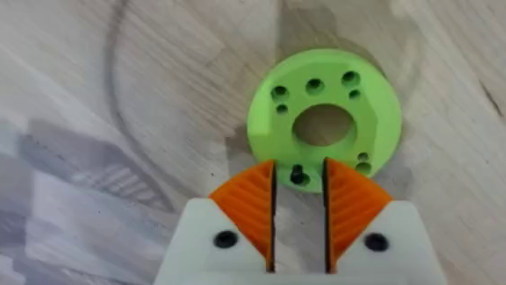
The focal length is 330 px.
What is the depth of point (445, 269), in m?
0.276
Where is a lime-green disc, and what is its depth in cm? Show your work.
Location: (322, 77)
Edge pixels: (249, 141), (395, 95)
Size in the image = sqrt((395 - 249)**2 + (141 - 95)**2) = 153 px
Real size ~ 8.6 cm
Depth = focal length * real size / size in the image = 330 * 8.6 / 153 = 18.5 cm
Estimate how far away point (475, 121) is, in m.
0.207
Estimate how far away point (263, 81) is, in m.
0.177
